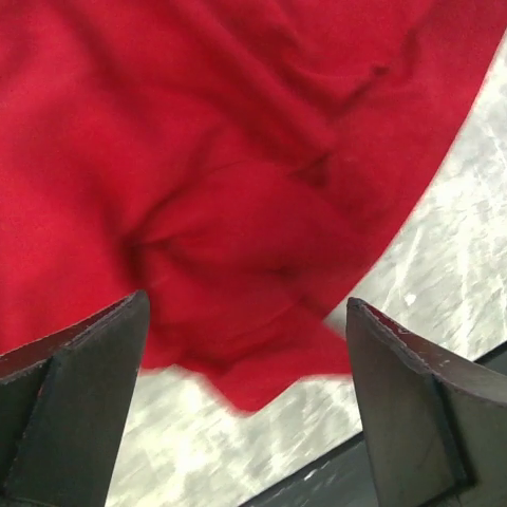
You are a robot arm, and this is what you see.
**Question:** left shift needed to align gripper with the red cloth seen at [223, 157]?
1: No
2: Yes
**Answer:** 2

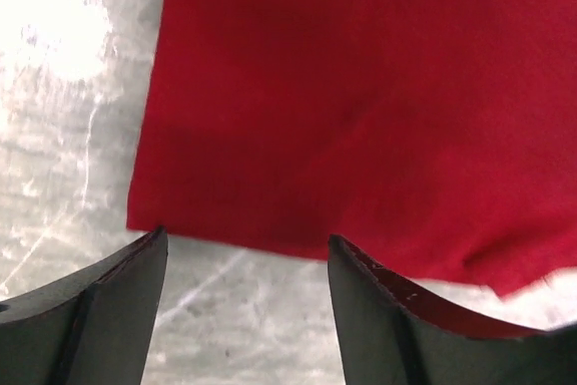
**Question:** left shift needed to align gripper with the red cloth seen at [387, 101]?
1: No
2: Yes
**Answer:** 1

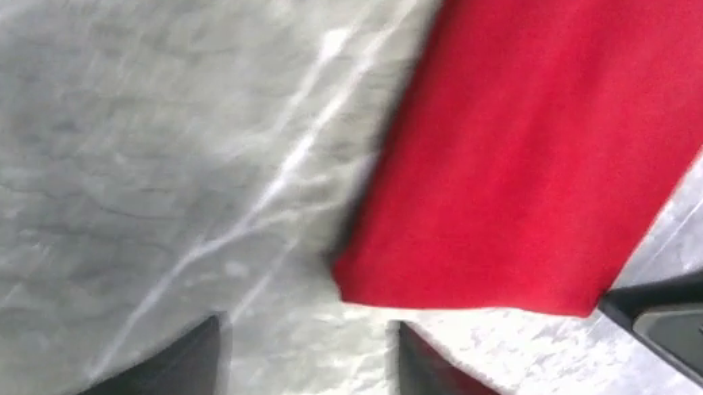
**Question:** left shift needed to align gripper with the deep red cloth t-shirt seen at [583, 66]?
1: Yes
2: No
**Answer:** 2

